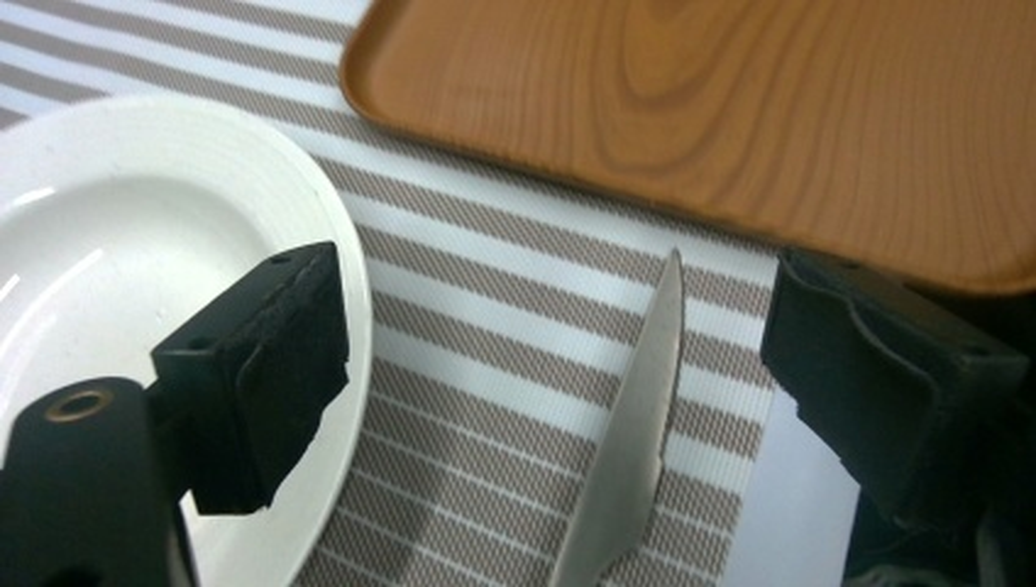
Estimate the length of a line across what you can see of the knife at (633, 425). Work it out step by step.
Physical size ~ 1.7 cm
Opposite edges: (611, 417), (664, 436)
Size in the image = sqrt((664 - 611)**2 + (436 - 417)**2) = 56 px
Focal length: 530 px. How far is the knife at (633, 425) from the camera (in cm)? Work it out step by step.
Distance from the camera = focal length * physical size / size in the image = 530 * 1.7 / 56 = 16.1 cm
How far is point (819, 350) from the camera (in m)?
0.085
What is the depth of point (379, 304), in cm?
19.5
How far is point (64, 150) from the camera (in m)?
0.200
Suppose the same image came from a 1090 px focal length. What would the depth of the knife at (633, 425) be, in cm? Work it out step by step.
Distance from the camera = focal length * physical size / size in the image = 1090 * 1.7 / 56 = 33.1 cm
